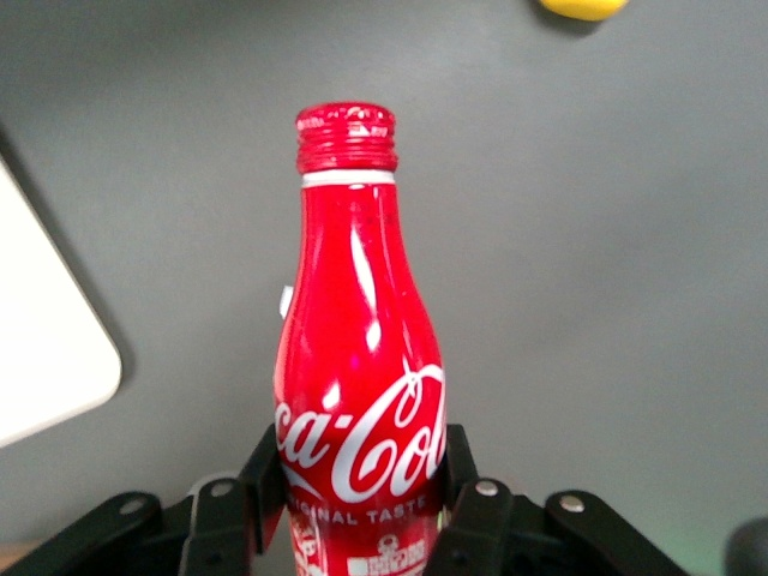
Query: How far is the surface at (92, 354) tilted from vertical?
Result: 88 degrees
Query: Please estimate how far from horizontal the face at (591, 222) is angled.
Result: 0 degrees
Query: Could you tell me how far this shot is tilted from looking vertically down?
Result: 15 degrees
